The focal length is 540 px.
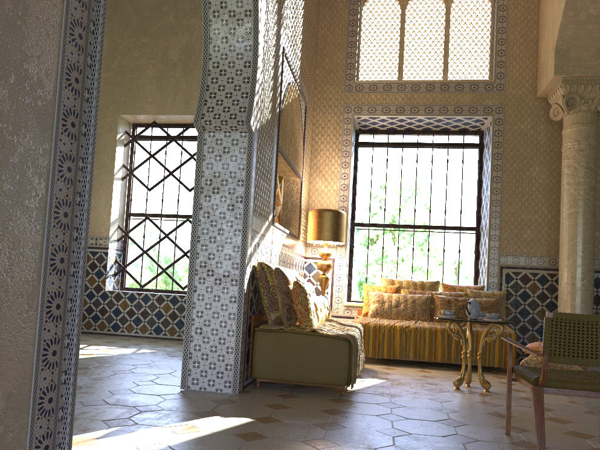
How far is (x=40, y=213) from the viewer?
2570mm

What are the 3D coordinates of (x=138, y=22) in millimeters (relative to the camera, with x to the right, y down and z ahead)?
(-3708, -4622, 12512)

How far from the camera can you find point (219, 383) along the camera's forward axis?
6.15m

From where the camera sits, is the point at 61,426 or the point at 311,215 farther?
the point at 311,215

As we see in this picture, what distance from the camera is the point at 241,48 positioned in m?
6.59

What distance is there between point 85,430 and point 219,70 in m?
4.31

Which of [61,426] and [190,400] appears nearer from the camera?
[61,426]

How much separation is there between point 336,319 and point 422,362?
234cm

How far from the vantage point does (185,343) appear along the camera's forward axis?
6.25 metres

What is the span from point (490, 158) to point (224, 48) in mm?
6475

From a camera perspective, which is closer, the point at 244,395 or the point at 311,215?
the point at 244,395

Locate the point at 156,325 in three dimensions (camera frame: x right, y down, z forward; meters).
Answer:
(-3.13, 2.20, 11.55)

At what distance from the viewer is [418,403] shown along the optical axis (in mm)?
6208

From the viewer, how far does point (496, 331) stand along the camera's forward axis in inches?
365

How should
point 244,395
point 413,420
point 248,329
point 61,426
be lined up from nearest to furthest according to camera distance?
point 61,426 < point 413,420 < point 244,395 < point 248,329

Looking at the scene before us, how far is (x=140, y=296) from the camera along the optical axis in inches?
460

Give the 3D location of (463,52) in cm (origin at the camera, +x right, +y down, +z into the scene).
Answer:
(344, -363, 1154)

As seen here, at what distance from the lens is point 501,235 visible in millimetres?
10697

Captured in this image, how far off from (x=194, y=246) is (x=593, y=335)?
13.9 feet

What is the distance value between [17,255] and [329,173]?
926 centimetres

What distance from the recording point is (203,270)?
6351mm

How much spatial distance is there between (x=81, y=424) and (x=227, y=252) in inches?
98.9

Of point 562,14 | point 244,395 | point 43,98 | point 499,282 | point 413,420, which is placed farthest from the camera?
point 499,282
